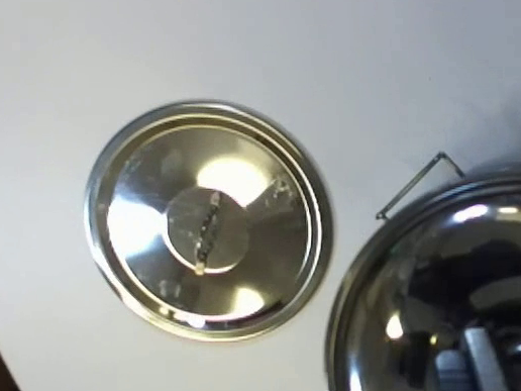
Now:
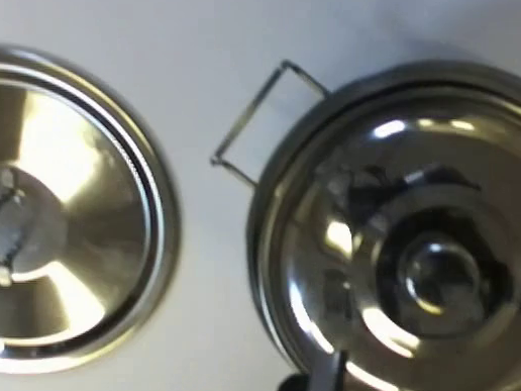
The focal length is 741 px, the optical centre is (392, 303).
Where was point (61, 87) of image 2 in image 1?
[265, 138]
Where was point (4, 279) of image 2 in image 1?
[199, 270]
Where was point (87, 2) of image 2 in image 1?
[294, 81]
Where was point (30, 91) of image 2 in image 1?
[243, 139]
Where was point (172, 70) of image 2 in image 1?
[346, 135]
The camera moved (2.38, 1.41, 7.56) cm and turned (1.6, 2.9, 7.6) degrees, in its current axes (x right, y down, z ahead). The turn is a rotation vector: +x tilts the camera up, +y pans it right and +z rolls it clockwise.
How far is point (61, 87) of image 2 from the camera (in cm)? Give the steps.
Match in image 1: (265, 138)
Lens distortion: small
With the camera's turn undone = (265, 138) rotated by (-1.6, -2.9, -7.6) degrees = (207, 179)
Disparity in x = 207 - 61 = 146 px
Pixels from centre = 207 - 392 = -185 px
Depth = (focal length * move right - pixels from centre * move ahead) / disparity = (741 * 2.38 - (-185) * 7.56) / 146 = (1763.58 - (-1398.6)) / 146 = 3162.18 / 146 = 21.7 cm
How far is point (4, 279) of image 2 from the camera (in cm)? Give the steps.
Match in image 1: (199, 270)
Lens distortion: small
With the camera's turn undone = (199, 270) rotated by (-1.6, -2.9, -7.6) degrees = (157, 319)
Disparity in x = 157 - 4 = 153 px
Pixels from centre = 157 - 392 = -235 px
Depth = (focal length * move right - pixels from centre * move ahead) / disparity = (741 * 2.38 - (-235) * 7.56) / 153 = (1763.58 - (-1776.6)) / 153 = 3540.18 / 153 = 23.1 cm
